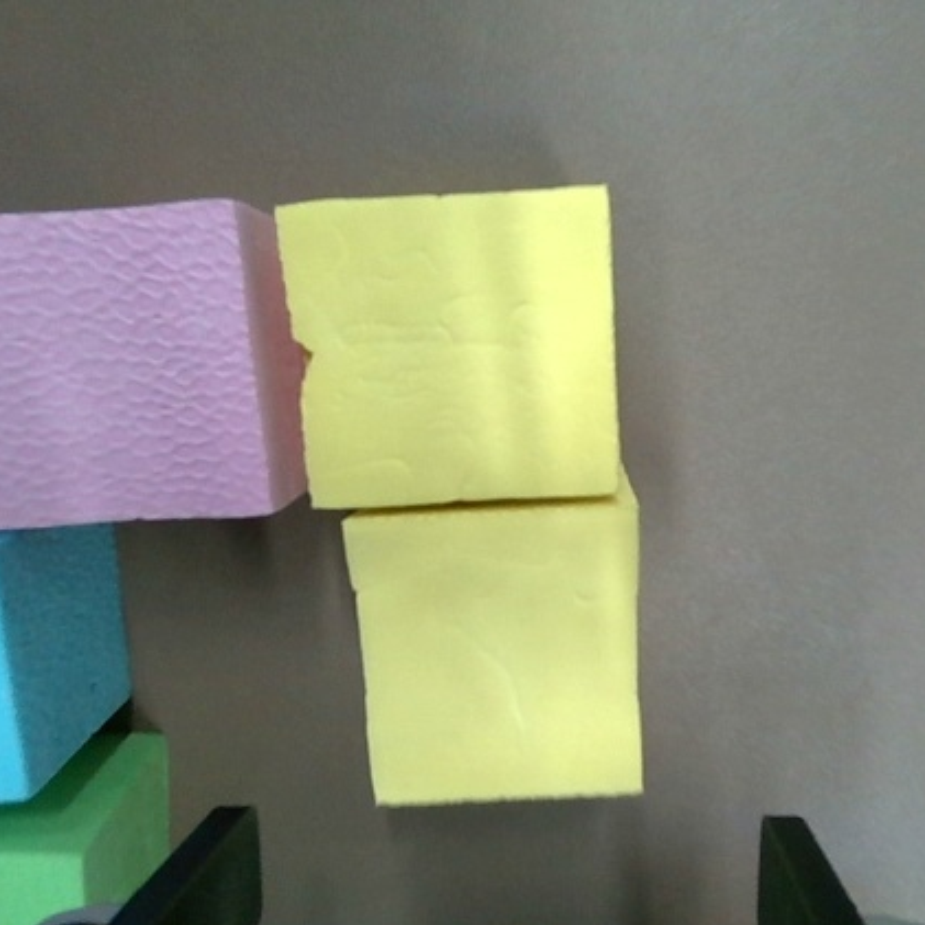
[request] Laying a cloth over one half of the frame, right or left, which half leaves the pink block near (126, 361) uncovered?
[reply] right
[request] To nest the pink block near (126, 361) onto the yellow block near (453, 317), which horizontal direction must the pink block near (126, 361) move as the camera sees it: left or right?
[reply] right
